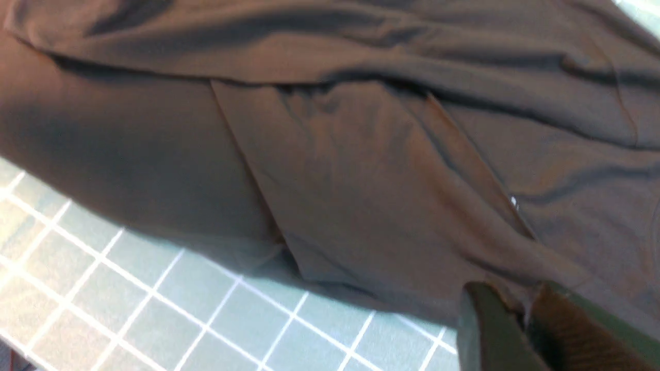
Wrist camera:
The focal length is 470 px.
How far back from the lens is the spot at [291, 191]? Answer: 36.9 centimetres.
Estimate the true distance between the spot at [540, 166] and the spot at [51, 17]. Answer: 44.2 centimetres.
Guess how far the spot at [297, 61] is from the lens. Answer: 40.6 centimetres.
Camera-to-spot at [170, 236] range? Answer: 35.7 centimetres.
Estimate the distance between the camera and the spot at [51, 17]. Answer: 41.8 centimetres.
Does the spot at [64, 55] fall at a range of less than 60 centimetres from the camera? Answer: Yes.
So how far away from us is the spot at [203, 202] in this picture? Answer: 36.5 centimetres.
How far off is the spot at [540, 166] from whoever took this picture? Answer: 37.8 centimetres.
